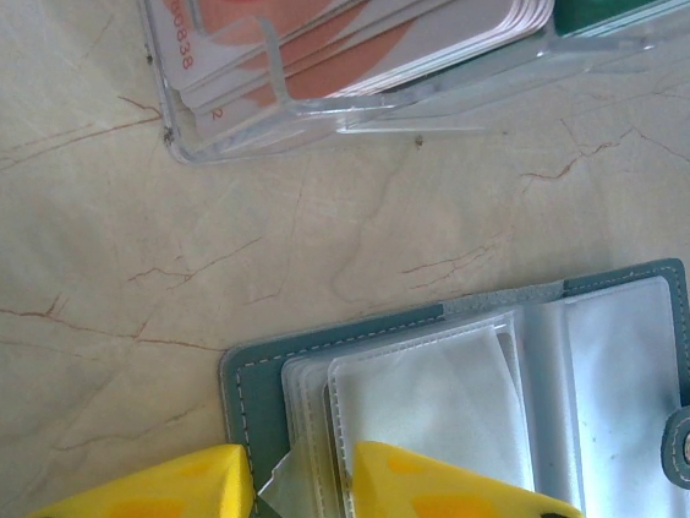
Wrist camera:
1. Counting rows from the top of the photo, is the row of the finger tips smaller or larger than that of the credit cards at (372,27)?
The row number is larger for the finger tips.
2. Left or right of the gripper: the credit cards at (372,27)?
Pretty sure it's right.
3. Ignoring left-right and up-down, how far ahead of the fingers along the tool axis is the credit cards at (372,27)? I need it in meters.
Around 0.005 m to go.
